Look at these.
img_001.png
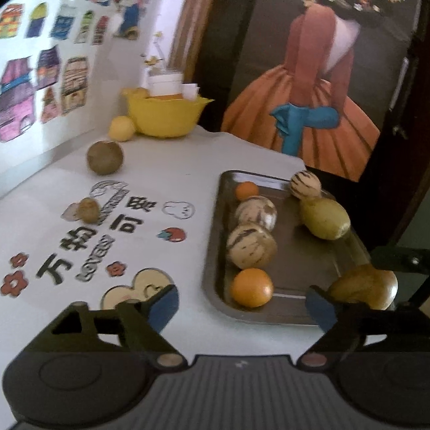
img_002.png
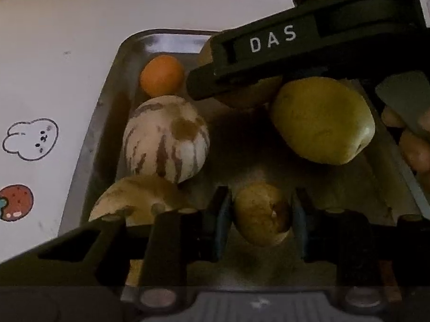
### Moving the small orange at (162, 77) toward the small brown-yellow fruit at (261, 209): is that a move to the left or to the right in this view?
right

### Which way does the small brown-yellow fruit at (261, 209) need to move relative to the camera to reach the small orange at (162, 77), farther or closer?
farther

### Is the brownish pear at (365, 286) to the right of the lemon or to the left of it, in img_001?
right

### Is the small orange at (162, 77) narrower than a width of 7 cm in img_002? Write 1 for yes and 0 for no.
1

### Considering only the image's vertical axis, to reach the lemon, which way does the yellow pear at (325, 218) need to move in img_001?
up

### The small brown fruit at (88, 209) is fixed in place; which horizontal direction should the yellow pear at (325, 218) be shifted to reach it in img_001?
left

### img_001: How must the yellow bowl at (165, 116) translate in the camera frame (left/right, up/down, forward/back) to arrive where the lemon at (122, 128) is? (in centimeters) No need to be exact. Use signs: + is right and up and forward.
-9, -3, -3

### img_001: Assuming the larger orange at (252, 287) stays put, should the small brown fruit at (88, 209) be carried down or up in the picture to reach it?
down

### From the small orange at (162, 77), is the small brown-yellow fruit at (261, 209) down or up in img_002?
down

